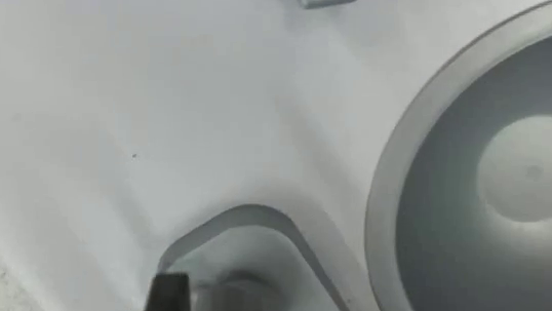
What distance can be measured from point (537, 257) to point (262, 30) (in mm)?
149

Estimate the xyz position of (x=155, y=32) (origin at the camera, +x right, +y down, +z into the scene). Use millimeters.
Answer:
(-43, -44, 274)

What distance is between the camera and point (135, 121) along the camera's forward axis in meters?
0.282

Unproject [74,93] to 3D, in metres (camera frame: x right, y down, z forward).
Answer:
(-0.074, -0.022, 0.279)

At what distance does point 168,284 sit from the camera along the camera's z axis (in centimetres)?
14.6

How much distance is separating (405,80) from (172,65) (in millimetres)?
85

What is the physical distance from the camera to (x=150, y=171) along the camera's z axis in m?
0.287

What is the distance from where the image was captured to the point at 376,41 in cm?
27.5

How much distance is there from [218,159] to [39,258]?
82 millimetres

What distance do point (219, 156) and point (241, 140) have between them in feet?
0.035

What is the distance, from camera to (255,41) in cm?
27.5

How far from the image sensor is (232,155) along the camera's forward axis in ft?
0.936

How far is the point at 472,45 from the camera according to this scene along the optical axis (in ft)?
0.887

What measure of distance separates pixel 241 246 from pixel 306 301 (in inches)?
1.27

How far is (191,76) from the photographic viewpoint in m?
0.278

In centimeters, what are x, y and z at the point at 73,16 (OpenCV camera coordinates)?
(-7.2, -4.9, 27.3)

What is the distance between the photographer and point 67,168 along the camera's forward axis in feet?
0.938

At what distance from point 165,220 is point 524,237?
149mm
